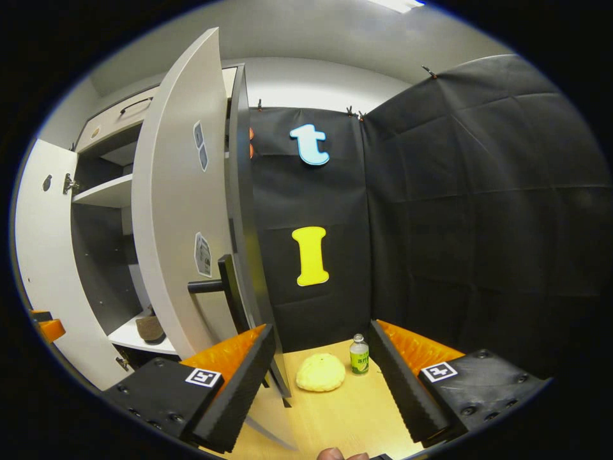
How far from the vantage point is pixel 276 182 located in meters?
0.985

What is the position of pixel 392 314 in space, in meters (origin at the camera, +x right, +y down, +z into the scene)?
(0.452, 0.508, 0.926)

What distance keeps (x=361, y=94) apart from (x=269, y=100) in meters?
0.695

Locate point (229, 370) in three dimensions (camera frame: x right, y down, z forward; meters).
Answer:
(-0.041, 0.081, 0.075)

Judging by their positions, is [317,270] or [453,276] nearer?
[453,276]

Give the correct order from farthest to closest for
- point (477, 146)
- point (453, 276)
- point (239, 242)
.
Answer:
1. point (453, 276)
2. point (477, 146)
3. point (239, 242)

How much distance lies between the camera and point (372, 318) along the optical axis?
106.4 cm

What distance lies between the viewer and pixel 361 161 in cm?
109.8

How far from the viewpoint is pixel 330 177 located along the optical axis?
1.049 m

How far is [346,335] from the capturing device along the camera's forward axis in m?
1.047

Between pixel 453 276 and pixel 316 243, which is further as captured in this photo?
pixel 316 243

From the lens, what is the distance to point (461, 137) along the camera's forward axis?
506 millimetres

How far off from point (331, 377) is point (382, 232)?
801mm

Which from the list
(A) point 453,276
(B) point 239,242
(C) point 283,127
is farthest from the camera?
(C) point 283,127

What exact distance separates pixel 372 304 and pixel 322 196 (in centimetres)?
74.8

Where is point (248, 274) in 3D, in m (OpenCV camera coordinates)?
(-0.100, 0.086, 0.334)

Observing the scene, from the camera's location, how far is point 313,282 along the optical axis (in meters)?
1.013

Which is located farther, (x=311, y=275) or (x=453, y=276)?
(x=311, y=275)

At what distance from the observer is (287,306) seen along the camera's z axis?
978 mm

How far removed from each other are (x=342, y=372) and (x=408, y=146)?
1071 mm

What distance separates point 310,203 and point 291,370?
896mm

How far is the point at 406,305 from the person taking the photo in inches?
33.13

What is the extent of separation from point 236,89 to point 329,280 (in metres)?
0.995
